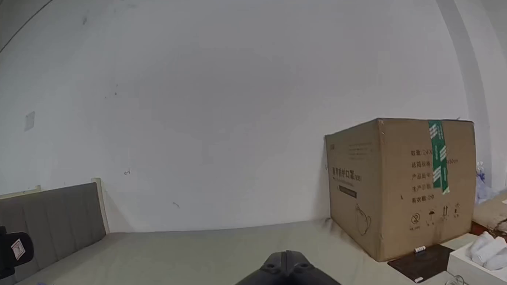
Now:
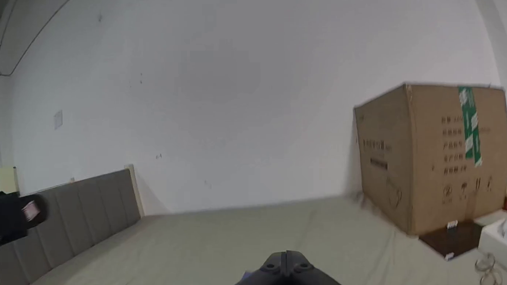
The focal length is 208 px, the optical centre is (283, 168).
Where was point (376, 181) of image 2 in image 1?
[345, 208]
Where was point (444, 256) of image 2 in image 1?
[413, 280]
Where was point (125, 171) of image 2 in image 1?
[92, 185]
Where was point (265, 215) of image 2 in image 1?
[234, 239]
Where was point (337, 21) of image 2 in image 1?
[315, 49]
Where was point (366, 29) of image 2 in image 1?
[342, 60]
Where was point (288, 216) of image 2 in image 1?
[257, 241]
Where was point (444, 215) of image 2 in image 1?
[412, 241]
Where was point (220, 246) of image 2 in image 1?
[189, 270]
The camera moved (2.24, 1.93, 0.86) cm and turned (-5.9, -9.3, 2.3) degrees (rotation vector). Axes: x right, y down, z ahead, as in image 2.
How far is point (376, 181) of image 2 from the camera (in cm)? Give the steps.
Same point in image 1: (345, 208)
Lens distortion: too large to triangulate
Estimated depth ≈ 92.7 cm
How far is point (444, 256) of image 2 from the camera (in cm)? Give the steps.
Same point in image 1: (413, 280)
Lens distortion: too large to triangulate
Estimated depth ≈ 43.9 cm
